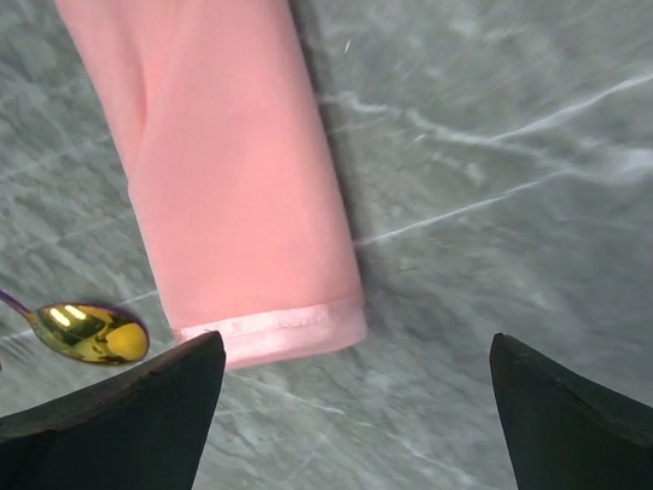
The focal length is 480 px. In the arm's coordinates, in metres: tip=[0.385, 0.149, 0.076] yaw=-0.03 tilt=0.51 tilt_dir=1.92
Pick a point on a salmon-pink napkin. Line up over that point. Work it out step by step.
Salmon-pink napkin: at (202, 85)
Where the gripper would land: (389, 274)
Error right in the picture ≈ -0.063 m
Error up in the picture ≈ 0.076 m
Picture right, in the arm's axes = (cos(yaw), sin(yaw)) = (cos(-0.03), sin(-0.03)) = (1.000, -0.030)
Picture up, in the arm's axes = (-sin(yaw), cos(yaw)) = (0.030, 1.000)
Move = error right · picture right + error up · picture up = -0.063 · (1.000, -0.030) + 0.076 · (0.030, 1.000) = (-0.061, 0.078) m
Target = tip + move = (0.385, 0.149) + (-0.061, 0.078) = (0.324, 0.227) m
Distance to move = √((-0.061)² + 0.078²) = 0.099 m
Lined up to begin with (within 0.02 m)? 0.099 ≥ 0.02, so no
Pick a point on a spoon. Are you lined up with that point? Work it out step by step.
Spoon: at (87, 332)
Where the gripper would land: (389, 274)
Error right in the picture ≈ -0.151 m
Error up in the picture ≈ -0.038 m
Picture right, in the arm's axes = (cos(yaw), sin(yaw)) = (cos(-0.03), sin(-0.03)) = (1.000, -0.030)
Picture up, in the arm's axes = (-sin(yaw), cos(yaw)) = (0.030, 1.000)
Move = error right · picture right + error up · picture up = -0.151 · (1.000, -0.030) + (-0.038) · (0.030, 1.000) = (-0.152, -0.033) m
Target = tip + move = (0.385, 0.149) + (-0.152, -0.033) = (0.233, 0.116) m
Distance to move = √((-0.152)² + (-0.033)²) = 0.156 m
Lined up (within 0.02 m)? 0.156 ≥ 0.02, so no
